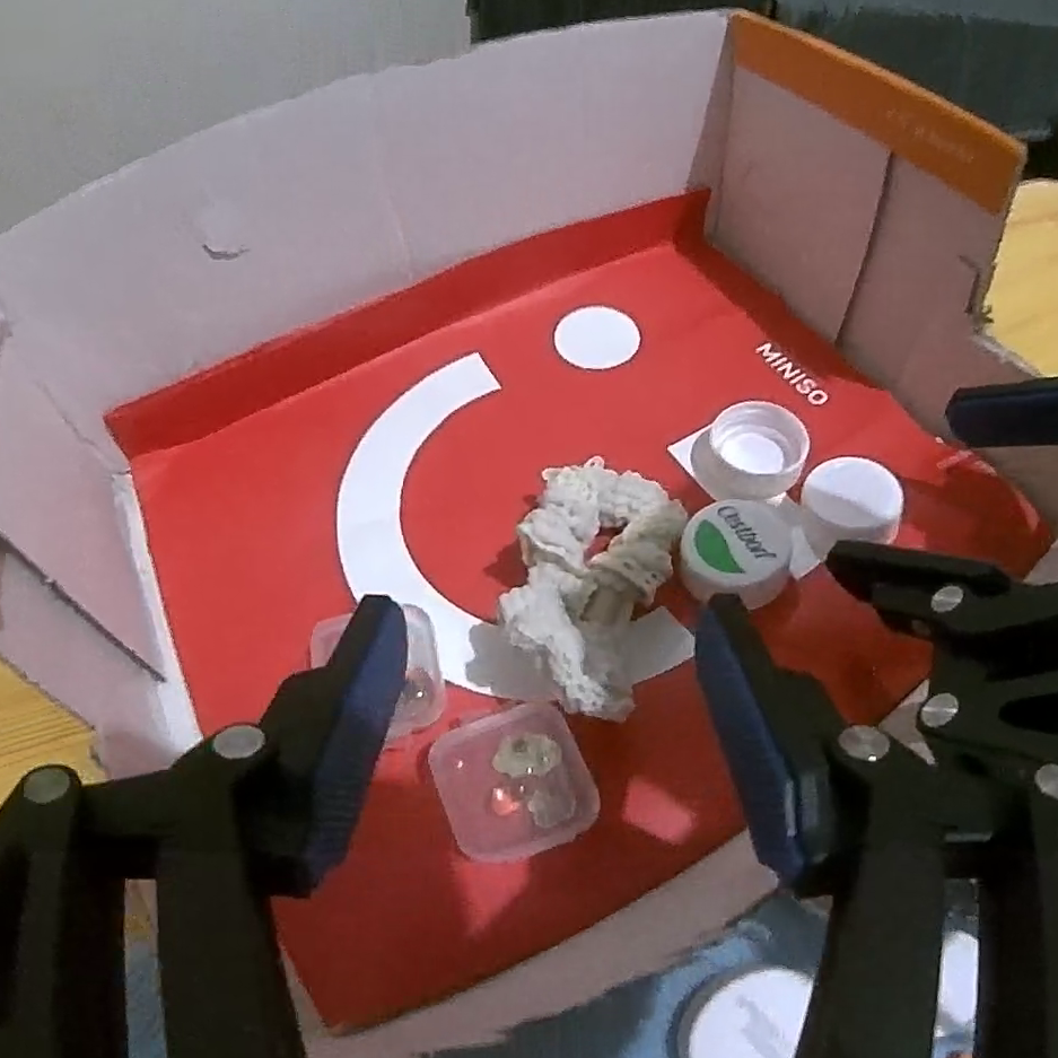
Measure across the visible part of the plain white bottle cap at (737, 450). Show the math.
Real span ~ 3.7 cm
Endpoints: (693, 449), (808, 452)
Span in the image = sqrt((808 - 693)**2 + (452 - 449)**2) = 115 px
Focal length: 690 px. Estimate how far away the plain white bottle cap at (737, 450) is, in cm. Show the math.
Depth = focal length * real span / span in the image = 690 * 3.7 / 115 = 22.2 cm
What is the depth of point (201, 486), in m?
0.215
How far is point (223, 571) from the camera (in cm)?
19.5
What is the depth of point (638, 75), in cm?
22.4
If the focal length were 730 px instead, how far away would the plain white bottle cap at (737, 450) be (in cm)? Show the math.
Depth = focal length * real span / span in the image = 730 * 3.7 / 115 = 23.5 cm
